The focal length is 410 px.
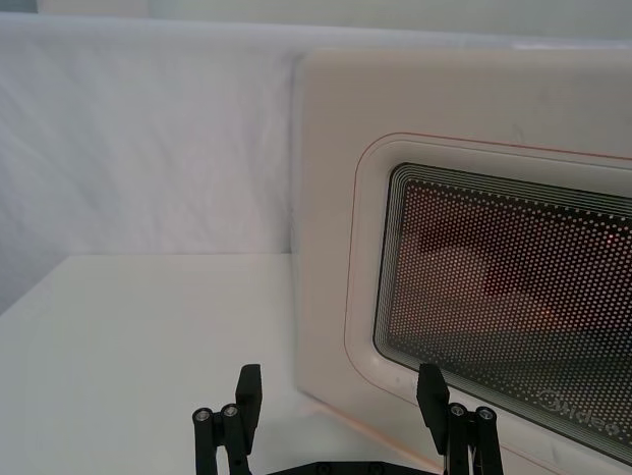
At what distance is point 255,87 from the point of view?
48.9 centimetres

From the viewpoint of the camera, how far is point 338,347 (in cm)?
28.1

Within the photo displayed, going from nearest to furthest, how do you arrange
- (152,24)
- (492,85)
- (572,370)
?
(492,85), (572,370), (152,24)

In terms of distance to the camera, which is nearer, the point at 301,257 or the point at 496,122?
the point at 496,122

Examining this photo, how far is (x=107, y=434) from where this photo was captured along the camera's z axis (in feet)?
0.90

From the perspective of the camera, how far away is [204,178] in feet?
1.74

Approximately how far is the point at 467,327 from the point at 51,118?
1.669ft

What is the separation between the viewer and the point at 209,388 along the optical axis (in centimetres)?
31.9

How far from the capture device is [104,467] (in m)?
0.25

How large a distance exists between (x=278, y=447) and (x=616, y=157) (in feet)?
0.82

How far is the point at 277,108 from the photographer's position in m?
0.50

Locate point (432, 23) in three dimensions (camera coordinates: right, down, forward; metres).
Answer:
(0.170, -0.312, 0.587)

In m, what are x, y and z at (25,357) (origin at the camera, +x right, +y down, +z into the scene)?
(-0.252, 0.104, 0.347)

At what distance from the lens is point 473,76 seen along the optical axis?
0.17 meters

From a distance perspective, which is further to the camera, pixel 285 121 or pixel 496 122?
pixel 285 121

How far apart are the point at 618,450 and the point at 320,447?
0.17m

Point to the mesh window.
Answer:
(507, 300)

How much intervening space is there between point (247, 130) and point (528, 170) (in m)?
0.40
